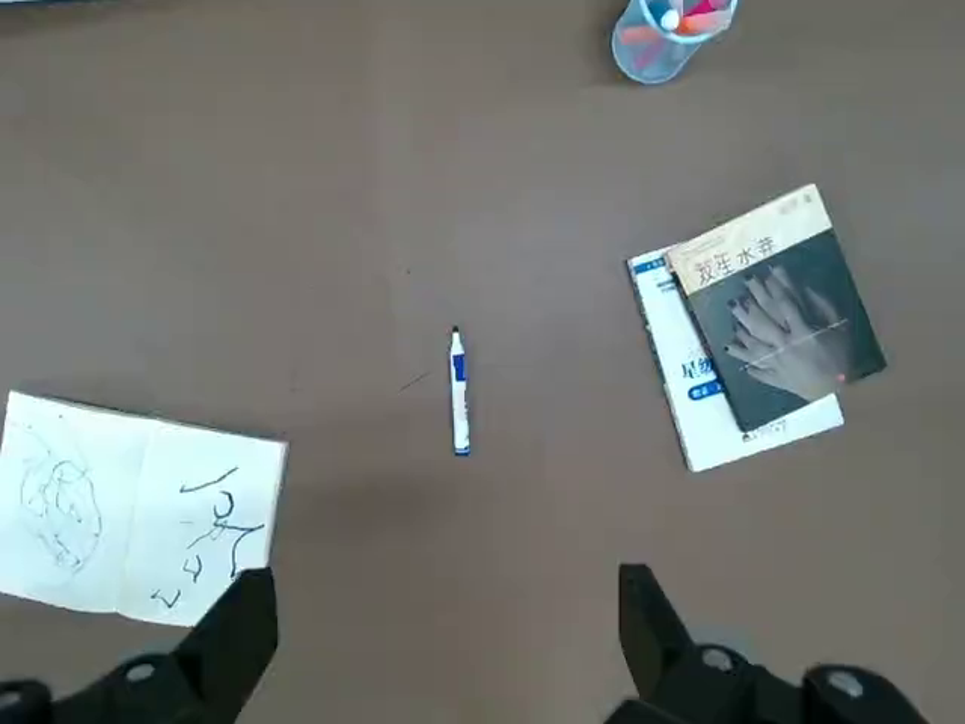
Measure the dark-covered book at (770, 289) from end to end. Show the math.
Real size ≈ 20.7 cm
Edges: (739, 217), (817, 398)
Size in pixels = sqrt((817 - 739)^2 + (398 - 217)^2) = 197 px
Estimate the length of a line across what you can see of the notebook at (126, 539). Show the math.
Real size ≈ 21.2 cm
Edges: (113, 612), (149, 418)
Size in pixels = sqrt((149 - 113)^2 + (612 - 418)^2) = 197 px
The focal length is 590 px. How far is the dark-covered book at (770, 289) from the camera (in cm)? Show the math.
Distance = focal length * real size / size in pixels = 590 * 20.7 / 197 = 62.0 cm
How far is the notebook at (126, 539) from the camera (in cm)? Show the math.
Distance = focal length * real size / size in pixels = 590 * 21.2 / 197 = 63.5 cm
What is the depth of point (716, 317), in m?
0.600
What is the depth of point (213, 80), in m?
0.597
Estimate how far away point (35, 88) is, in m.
0.593
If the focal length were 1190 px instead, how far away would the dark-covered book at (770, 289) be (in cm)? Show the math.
Distance = focal length * real size / size in pixels = 1190 * 20.7 / 197 = 125.0 cm
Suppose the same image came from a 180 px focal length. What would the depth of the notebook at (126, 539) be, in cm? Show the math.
Distance = focal length * real size / size in pixels = 180 * 21.2 / 197 = 19.4 cm
